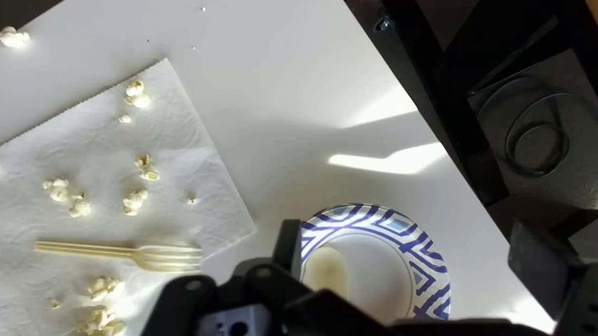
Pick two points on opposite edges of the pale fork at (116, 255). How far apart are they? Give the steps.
Actual size ≈ 14.9 cm
Opposite edges: (38, 251), (202, 260)
Size in pixels = sqrt((202 - 38)^2 + (260 - 251)^2) = 164 px
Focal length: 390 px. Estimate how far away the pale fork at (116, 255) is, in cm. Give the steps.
Distance from the camera = focal length * actual size / size in pixels = 390 * 14.9 / 164 = 35.4 cm
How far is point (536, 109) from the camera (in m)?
1.083
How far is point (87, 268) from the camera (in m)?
0.352
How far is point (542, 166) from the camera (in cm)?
107.7
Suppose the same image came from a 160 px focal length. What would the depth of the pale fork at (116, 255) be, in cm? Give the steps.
Distance from the camera = focal length * actual size / size in pixels = 160 * 14.9 / 164 = 14.5 cm
